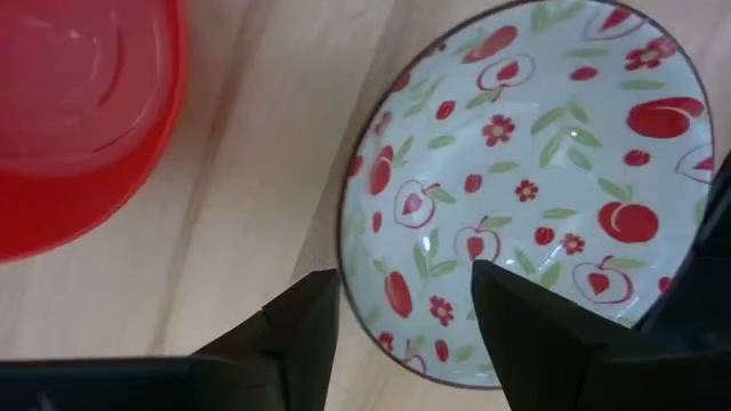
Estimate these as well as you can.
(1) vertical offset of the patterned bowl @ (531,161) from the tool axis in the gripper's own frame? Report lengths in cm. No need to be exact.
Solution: Shift 2 cm up.
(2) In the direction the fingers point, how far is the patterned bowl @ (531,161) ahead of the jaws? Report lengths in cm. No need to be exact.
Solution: Around 5 cm to go.
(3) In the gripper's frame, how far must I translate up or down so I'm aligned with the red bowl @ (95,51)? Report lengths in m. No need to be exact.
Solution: You'd move 0.06 m up.
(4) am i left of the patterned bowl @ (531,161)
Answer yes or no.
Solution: yes
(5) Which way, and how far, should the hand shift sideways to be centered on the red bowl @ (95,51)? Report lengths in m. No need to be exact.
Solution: Roughly 0.10 m to the left.
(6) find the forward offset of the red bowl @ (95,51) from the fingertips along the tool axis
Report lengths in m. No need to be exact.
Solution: Something like 0.04 m.
